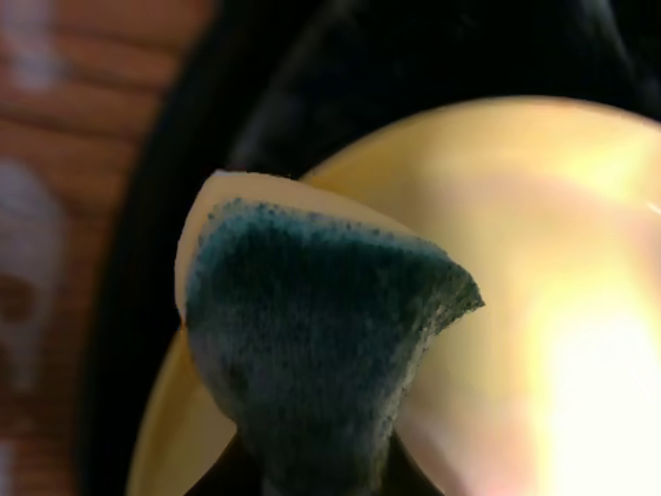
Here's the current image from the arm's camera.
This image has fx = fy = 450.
How far is the spot at x=146, y=221 from me, looking through this camera? Roughly is fine. Write numbers in words. Answer: Eleven centimetres
Distance of the spot at x=325, y=87 relative to the spot at x=232, y=166? Roughly is fine. Write numbers in words. Answer: Three centimetres
Estimate the camera's range to the spot at x=232, y=166. Roughly is fine. Write numbers in words. Answer: Eleven centimetres
Depth reading at the spot at x=325, y=87? Roughly is fine. Write numbers in words. Answer: Eleven centimetres
Depth reading at the spot at x=438, y=203? Roughly is fine. Write numbers in words. Answer: Twelve centimetres
Please determine how far apart the spot at x=259, y=130 and the spot at x=179, y=156 are. Roughly is fine. Write numbers in words. Answer: Two centimetres
I need to know if the spot at x=259, y=130 is closer than 22 centimetres to the camera. Answer: Yes
Where along the depth axis is the spot at x=620, y=440, counting from the camera? Roughly is fine. Write numbers in words. Answer: Twelve centimetres
